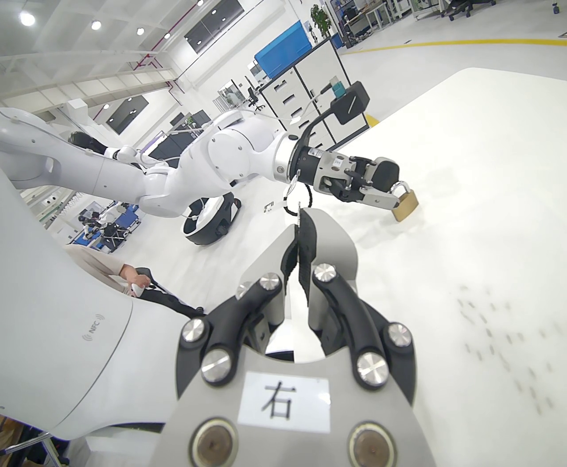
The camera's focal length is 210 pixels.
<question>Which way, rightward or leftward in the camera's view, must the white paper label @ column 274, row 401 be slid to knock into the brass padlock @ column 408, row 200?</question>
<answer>rightward</answer>
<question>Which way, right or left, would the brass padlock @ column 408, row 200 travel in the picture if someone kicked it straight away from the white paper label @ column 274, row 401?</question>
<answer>right</answer>
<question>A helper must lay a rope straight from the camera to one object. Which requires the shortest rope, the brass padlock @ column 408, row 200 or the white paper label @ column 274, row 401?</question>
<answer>the white paper label</answer>
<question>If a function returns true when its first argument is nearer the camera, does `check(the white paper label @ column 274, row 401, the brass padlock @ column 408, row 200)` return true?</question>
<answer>yes</answer>
